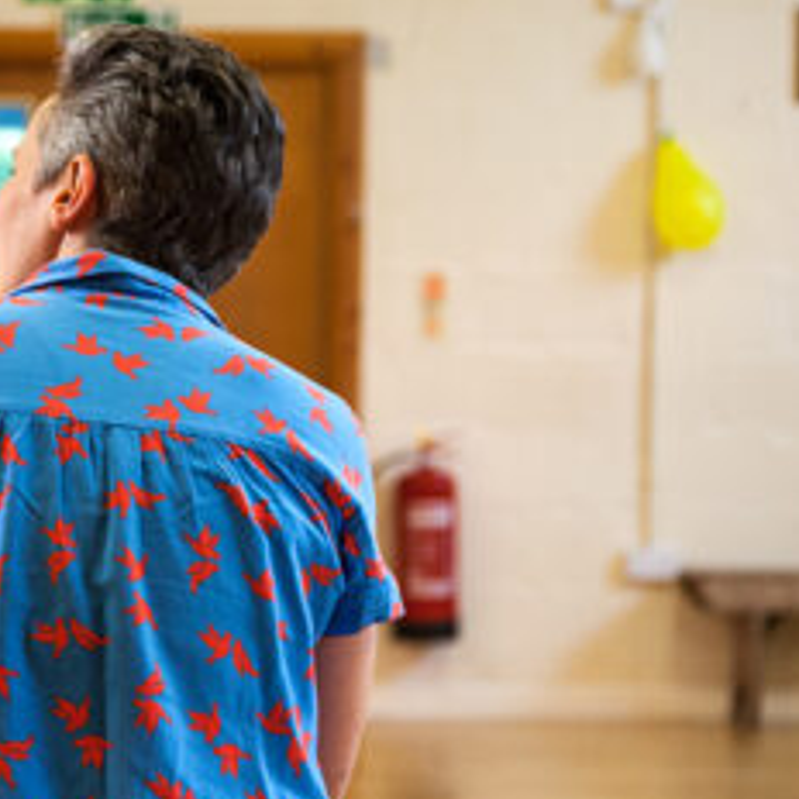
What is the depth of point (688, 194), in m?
6.055
